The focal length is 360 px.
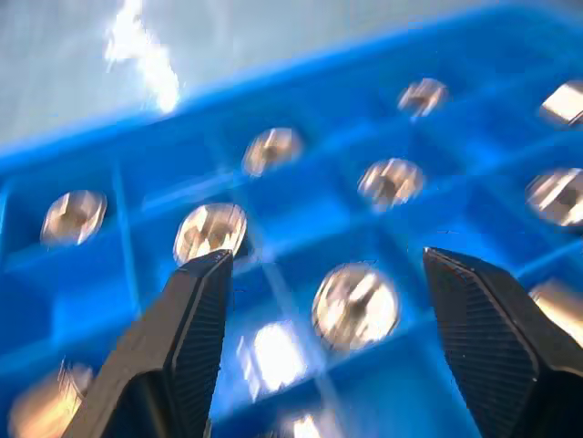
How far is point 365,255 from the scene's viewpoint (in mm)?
181

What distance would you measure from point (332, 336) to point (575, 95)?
0.191 metres

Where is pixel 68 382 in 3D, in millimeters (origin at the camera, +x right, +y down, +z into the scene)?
(-85, 65, 140)

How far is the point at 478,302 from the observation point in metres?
0.075

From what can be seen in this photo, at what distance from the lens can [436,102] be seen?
0.225 meters

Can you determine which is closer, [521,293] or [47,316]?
[521,293]

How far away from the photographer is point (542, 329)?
64 millimetres

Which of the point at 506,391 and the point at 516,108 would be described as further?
the point at 516,108

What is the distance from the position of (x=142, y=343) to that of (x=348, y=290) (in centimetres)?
11.0

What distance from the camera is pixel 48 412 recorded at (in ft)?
0.433

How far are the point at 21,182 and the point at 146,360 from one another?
0.171 meters

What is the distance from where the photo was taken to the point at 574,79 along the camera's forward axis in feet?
0.670

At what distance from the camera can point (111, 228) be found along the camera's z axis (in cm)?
17.3

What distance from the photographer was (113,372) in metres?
0.060

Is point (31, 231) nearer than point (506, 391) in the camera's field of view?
No

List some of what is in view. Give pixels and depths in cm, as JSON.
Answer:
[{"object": "roller", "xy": [355, 306], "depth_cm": 15.5}]

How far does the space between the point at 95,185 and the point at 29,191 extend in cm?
3.1

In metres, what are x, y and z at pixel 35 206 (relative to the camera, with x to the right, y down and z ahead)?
(-0.134, -0.006, 0.193)
